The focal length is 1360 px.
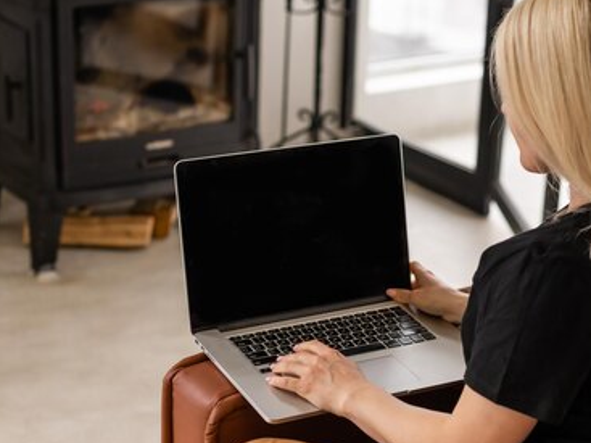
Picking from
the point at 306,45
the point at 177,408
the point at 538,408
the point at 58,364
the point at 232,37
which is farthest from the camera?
the point at 306,45

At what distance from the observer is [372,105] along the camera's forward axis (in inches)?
181

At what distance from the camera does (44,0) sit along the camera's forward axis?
3.41 meters

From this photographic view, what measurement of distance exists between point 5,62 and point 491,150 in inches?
56.0

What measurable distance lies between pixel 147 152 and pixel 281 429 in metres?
1.98

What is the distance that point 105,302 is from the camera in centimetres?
353

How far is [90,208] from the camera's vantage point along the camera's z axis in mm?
4009

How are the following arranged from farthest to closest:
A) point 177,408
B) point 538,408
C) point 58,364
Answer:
point 58,364, point 177,408, point 538,408

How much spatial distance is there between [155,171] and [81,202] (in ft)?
0.77

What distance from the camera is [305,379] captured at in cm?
176

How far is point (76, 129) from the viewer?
11.9 feet

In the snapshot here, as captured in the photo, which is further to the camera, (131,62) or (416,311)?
(131,62)

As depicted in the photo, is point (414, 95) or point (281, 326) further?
point (414, 95)

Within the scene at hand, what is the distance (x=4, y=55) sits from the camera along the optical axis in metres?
3.66

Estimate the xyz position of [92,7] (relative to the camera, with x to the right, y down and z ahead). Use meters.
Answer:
(-0.52, -0.55, 3.54)

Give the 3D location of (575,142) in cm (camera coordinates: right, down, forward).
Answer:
(32, -9, 154)

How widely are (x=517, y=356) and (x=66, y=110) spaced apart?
2234 millimetres

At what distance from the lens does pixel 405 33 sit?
455 cm

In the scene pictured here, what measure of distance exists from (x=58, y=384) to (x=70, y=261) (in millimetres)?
735

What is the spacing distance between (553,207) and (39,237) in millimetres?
1355

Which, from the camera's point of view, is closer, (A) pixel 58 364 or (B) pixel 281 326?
(B) pixel 281 326

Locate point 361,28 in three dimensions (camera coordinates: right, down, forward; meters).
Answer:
(0.22, -0.64, 4.52)

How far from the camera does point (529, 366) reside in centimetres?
152
